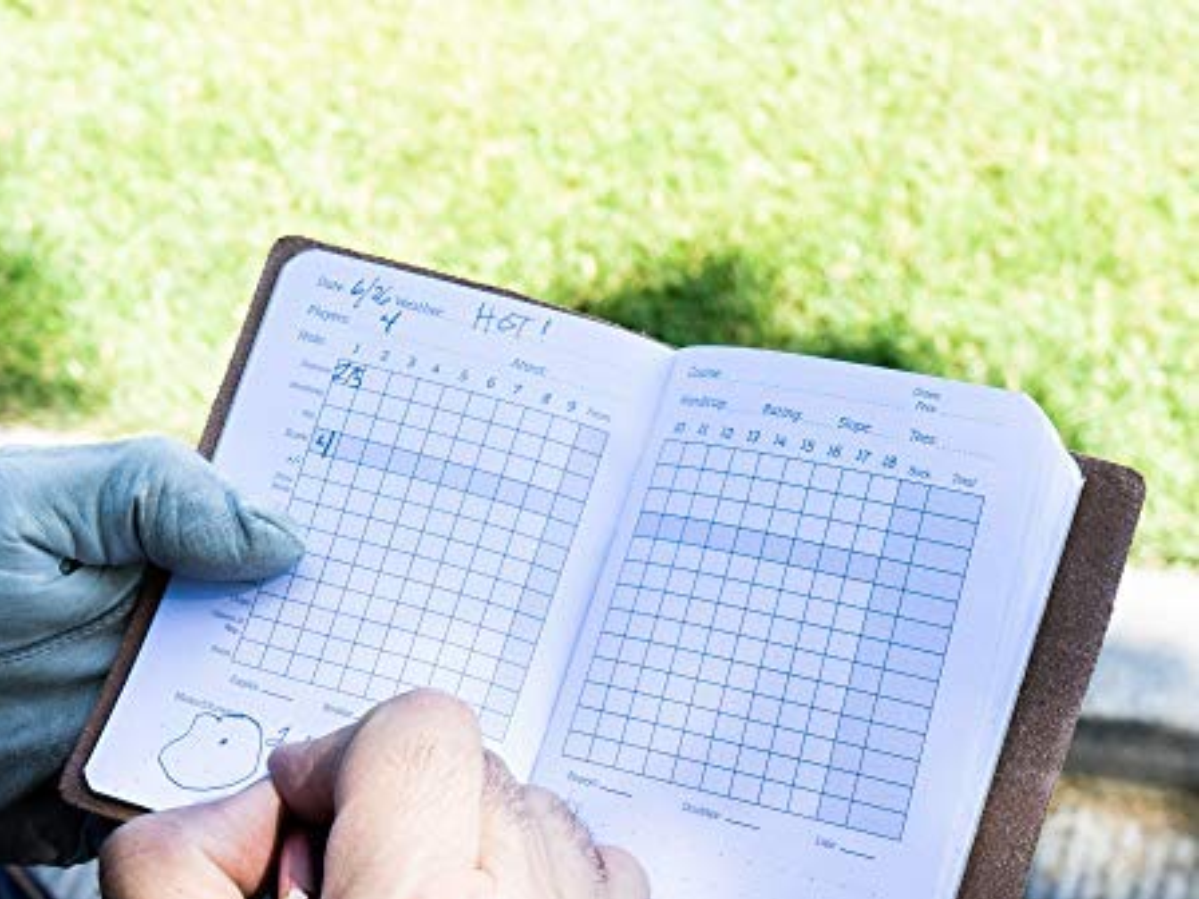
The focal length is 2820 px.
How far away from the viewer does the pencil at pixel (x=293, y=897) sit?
I'd estimate 0.531 m.

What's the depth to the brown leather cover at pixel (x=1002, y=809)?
The camera is 0.582 m from the brown leather cover at pixel (x=1002, y=809).

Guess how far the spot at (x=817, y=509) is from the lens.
Around 0.601 m.

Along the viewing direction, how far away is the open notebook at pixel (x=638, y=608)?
Maybe 0.602 m.

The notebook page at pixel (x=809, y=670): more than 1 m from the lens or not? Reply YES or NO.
NO

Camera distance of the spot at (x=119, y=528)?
Estimated at 0.625 m.

